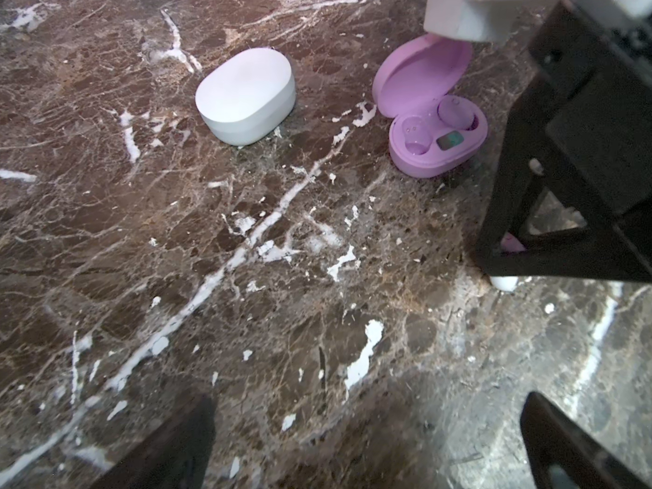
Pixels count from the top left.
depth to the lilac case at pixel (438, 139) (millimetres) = 177
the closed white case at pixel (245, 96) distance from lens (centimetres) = 18
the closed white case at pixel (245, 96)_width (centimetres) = 6
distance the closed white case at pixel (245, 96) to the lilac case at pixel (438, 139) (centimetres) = 11
